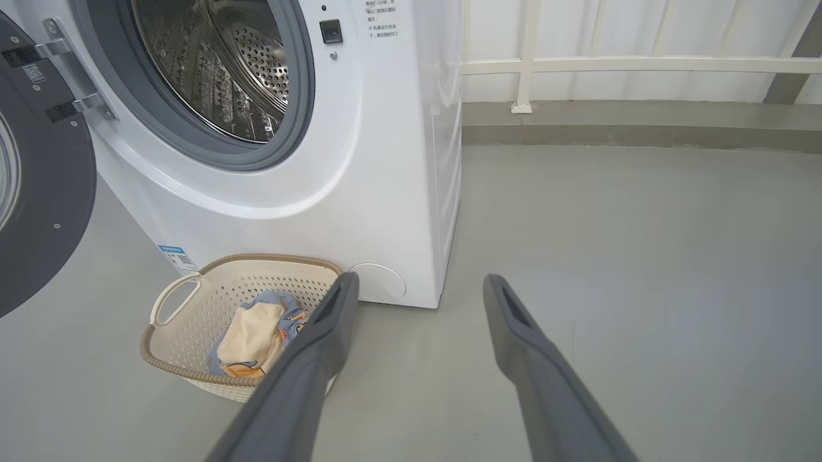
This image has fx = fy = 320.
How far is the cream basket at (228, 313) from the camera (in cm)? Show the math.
Real size: about 22.6 cm
Opposite edges: (181, 377), (272, 255)
Size in the image = sqrt((272 - 181)^2 + (377 - 255)^2) = 152 px
Depth = focal length * real size / size in the image = 320 * 22.6 / 152 = 47.6 cm
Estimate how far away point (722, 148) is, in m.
0.920
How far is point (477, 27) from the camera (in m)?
1.009
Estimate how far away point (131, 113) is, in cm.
44.5
